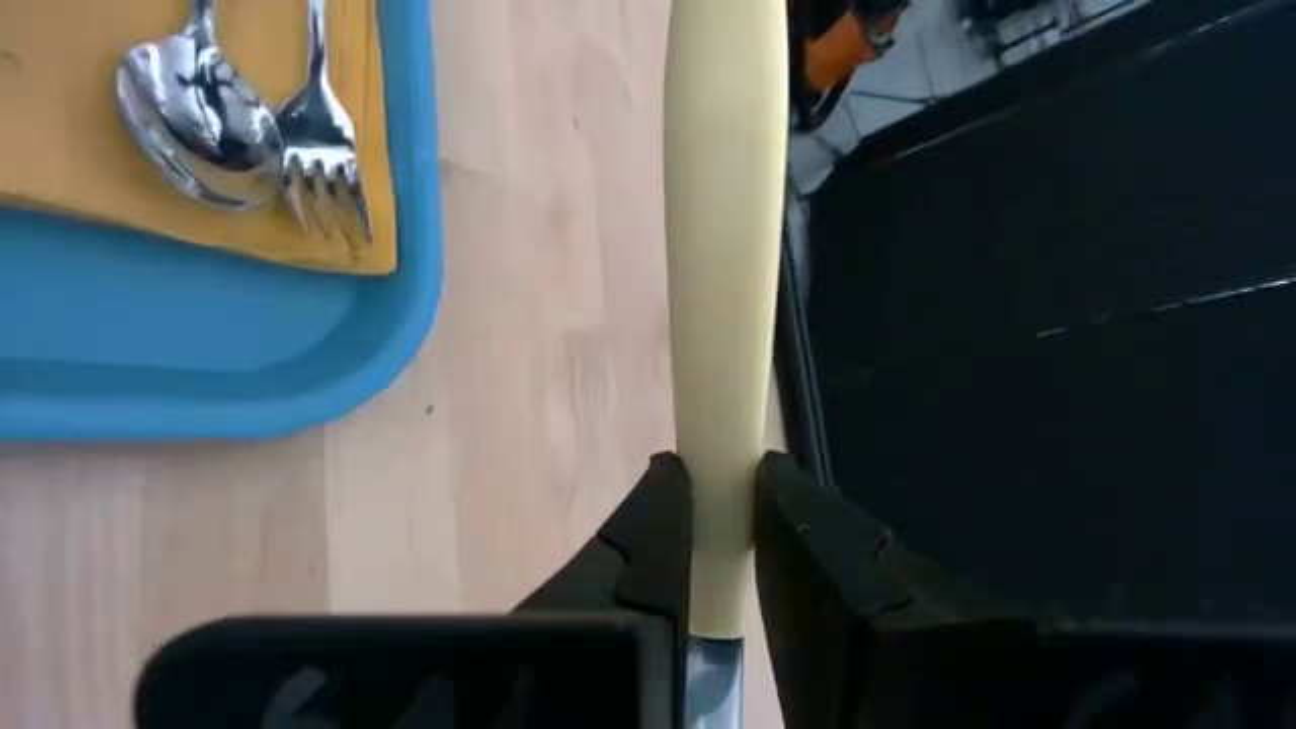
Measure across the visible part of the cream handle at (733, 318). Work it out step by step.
True span ≈ 1.6 cm
Edges: (671, 318), (772, 318)
Apparent span = 772 - 671 = 101 px
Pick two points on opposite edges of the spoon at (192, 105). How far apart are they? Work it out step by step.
True span ≈ 5.2 cm
Edges: (159, 41), (245, 206)
Apparent span = √((245 - 159)² + (206 - 41)²) = 186 px
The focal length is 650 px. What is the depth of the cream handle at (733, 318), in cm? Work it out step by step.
Distance = focal length × true span / apparent span = 650 × 1.6 / 101 = 10.3 cm
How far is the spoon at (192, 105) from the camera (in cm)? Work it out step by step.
Distance = focal length × true span / apparent span = 650 × 5.2 / 186 = 18.2 cm
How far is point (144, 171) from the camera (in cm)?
17.3
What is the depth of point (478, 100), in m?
0.291
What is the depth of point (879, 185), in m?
2.479
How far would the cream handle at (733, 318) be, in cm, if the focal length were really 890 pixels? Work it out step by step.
Distance = focal length × true span / apparent span = 890 × 1.6 / 101 = 14.1 cm
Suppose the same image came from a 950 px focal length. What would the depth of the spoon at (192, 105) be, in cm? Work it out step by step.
Distance = focal length × true span / apparent span = 950 × 5.2 / 186 = 26.6 cm
